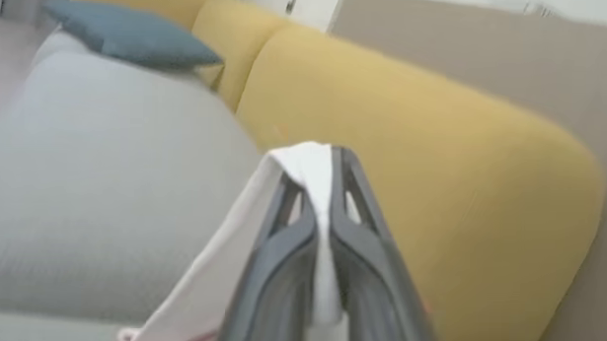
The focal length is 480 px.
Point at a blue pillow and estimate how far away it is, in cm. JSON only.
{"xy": [128, 34], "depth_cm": 156.8}
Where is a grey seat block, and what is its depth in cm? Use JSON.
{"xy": [71, 226], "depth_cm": 56.0}
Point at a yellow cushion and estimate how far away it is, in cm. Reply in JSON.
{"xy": [489, 184], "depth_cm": 67.2}
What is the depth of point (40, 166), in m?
0.652
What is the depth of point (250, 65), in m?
1.685
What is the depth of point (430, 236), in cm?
69.9
